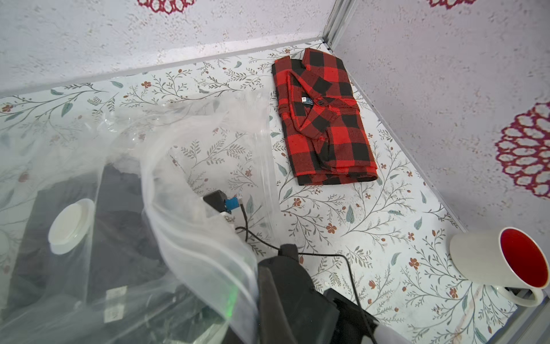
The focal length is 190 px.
depth reading for the spot at pixel (388, 310) (millimeters): 319
viewer distance to the spot at pixel (434, 319) (millimeters): 325
the spot at pixel (336, 16)/the spot at pixel (102, 93) farther from lens: spot at pixel (336, 16)
the spot at pixel (442, 231) depth from viewpoint (millimeters): 391
